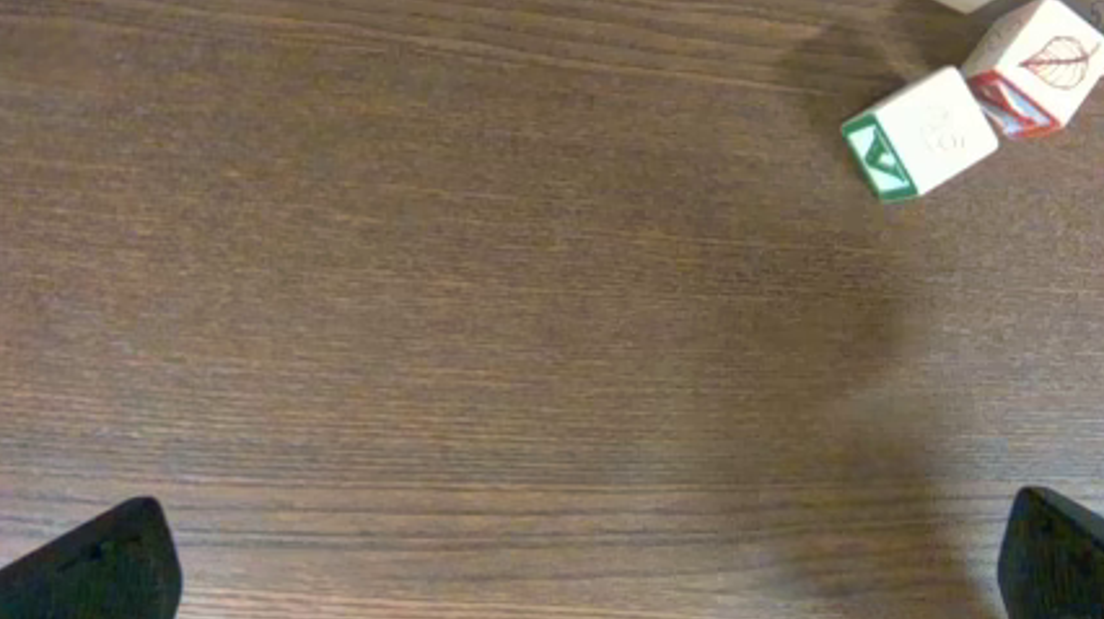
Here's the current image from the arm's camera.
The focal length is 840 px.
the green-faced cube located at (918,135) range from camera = 25.6 cm
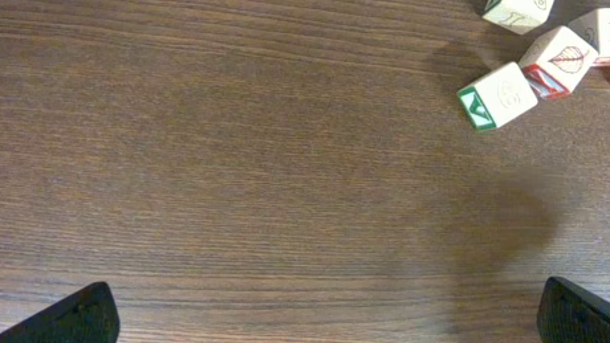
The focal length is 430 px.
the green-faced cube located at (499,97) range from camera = 25.6 cm
